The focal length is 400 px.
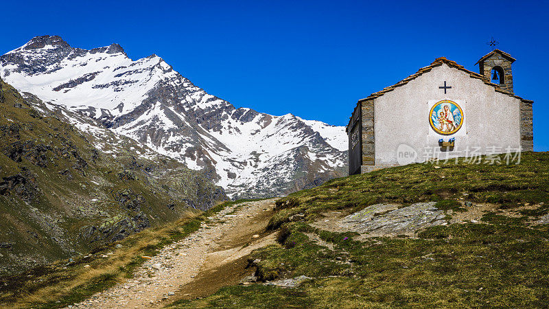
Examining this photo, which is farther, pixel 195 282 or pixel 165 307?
pixel 195 282

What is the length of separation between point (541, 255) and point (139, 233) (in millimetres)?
23536

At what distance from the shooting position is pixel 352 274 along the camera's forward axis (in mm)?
14539

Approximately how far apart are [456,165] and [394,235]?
15.8 meters

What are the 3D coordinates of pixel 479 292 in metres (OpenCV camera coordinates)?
(5.62, 3.77, 10.99)

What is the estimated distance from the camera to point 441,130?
127ft

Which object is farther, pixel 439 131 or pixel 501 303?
pixel 439 131

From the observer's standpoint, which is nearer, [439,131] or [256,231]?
[256,231]

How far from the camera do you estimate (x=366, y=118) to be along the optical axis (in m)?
39.4

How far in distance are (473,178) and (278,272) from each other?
15219mm

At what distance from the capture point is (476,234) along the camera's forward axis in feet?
52.2

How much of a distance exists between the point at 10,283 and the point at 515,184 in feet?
83.5

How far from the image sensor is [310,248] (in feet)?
59.4

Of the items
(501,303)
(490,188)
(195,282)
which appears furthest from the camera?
(490,188)

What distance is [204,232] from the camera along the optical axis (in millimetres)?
29062

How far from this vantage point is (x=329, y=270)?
1524 centimetres

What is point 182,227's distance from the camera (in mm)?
29562

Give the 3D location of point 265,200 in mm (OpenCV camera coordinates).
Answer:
(-931, 5026, 43500)

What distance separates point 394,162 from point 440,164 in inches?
248

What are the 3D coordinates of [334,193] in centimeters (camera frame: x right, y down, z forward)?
(442, 291, 2953)

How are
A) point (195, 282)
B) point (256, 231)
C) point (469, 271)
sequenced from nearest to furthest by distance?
point (469, 271) < point (195, 282) < point (256, 231)

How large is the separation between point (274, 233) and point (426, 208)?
28.2 feet

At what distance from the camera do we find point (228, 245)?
2492cm
